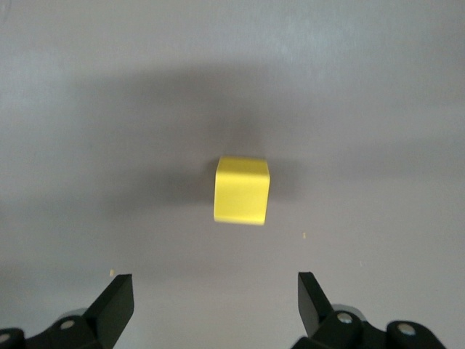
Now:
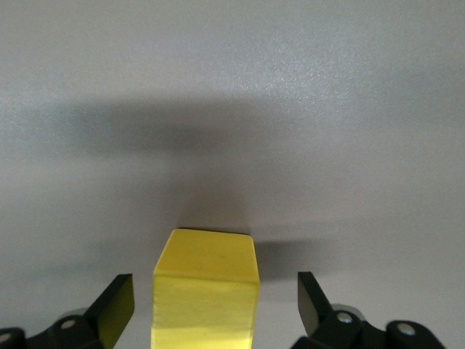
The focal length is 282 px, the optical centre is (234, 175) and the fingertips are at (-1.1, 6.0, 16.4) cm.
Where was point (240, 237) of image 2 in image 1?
[260, 159]
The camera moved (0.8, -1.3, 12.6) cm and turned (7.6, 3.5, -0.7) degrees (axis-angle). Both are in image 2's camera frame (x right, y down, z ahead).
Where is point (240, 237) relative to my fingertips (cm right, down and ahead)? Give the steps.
Same point in image 1: (260, 159)
Lens distortion: small
Corrected for the turn = (260, 159) rotated by (-7.6, -3.5, 0.7) degrees = (243, 197)
Disparity in y = 197 − 237 = -40 px
Pixels from centre = 197 − 175 = 22 px
Depth = (focal length × move down − pixels from centre × move ahead) / disparity = (282 × (-1.3) − 22 × 12.6) / (-40) = (-366.6 − 277.2) / (-40) = -643.8 / (-40) = 16.1 cm
Right of the camera = (x − centre x) × depth / focal length = (240 − 234) × 16.1 / 282 = 0.3 cm
Down from the camera = (y − centre y) × depth / focal length = (237 − 175) × 16.1 / 282 = 3.5 cm
Offset = (right, down, depth) − fingertips = (0.3, 3.5, 16.1) − (-1.1, 6.0, 16.4) = (1.4, -2.5, -0.3) cm
Between the fingers? no
